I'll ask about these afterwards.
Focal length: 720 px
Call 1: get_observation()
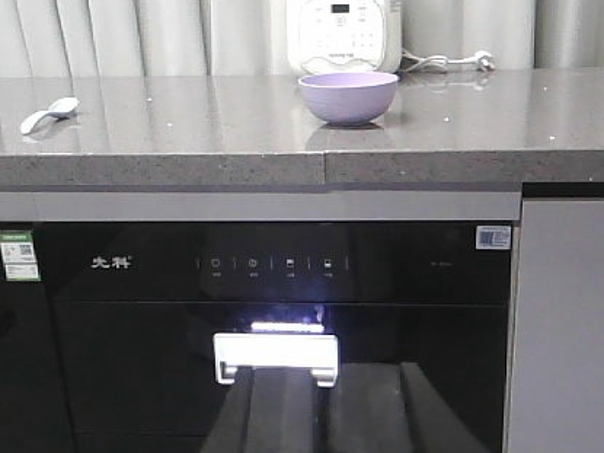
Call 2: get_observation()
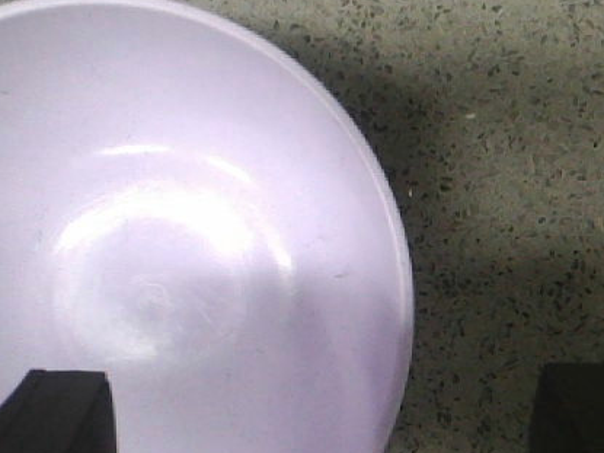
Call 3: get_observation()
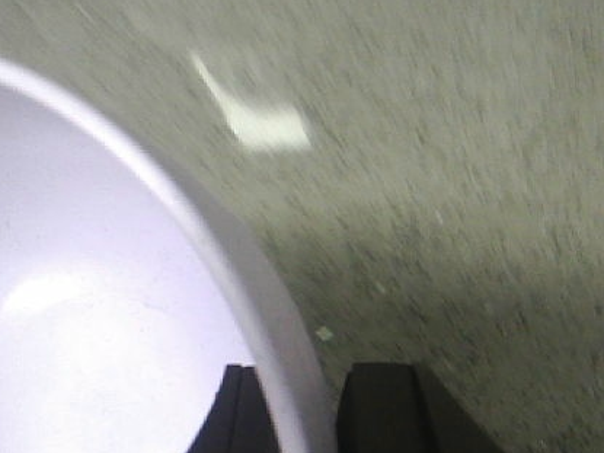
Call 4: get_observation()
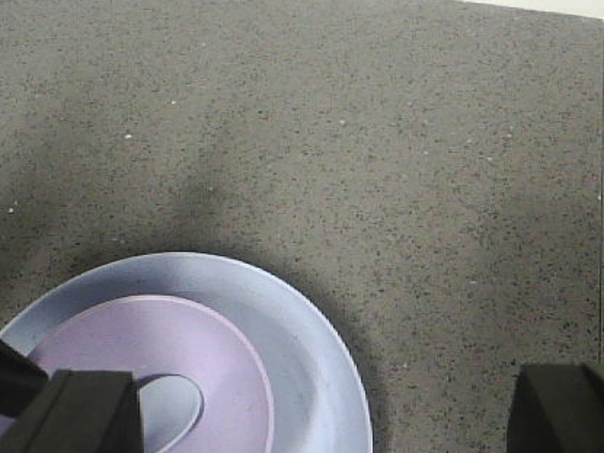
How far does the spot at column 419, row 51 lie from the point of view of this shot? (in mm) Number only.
553

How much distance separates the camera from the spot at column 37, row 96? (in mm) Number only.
541

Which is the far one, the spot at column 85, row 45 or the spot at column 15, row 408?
spot at column 85, row 45

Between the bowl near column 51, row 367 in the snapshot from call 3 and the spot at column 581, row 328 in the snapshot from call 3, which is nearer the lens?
bowl near column 51, row 367 in the snapshot from call 3

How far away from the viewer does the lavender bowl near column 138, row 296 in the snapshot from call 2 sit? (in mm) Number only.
198

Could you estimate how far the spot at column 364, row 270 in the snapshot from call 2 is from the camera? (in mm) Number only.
166

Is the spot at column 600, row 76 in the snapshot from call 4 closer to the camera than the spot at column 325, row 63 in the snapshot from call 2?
no

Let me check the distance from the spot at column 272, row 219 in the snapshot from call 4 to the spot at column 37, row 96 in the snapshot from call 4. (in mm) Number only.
208

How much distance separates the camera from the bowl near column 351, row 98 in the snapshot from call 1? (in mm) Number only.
910

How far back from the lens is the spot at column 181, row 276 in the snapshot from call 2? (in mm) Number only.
199

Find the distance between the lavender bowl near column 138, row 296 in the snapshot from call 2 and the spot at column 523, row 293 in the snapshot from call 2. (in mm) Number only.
109

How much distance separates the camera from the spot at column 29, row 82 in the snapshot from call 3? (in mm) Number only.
113

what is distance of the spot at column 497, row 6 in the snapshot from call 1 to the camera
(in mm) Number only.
1371

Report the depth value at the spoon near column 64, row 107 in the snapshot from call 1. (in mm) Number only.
1094

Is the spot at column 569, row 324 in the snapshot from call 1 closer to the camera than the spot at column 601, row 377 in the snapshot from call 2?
no

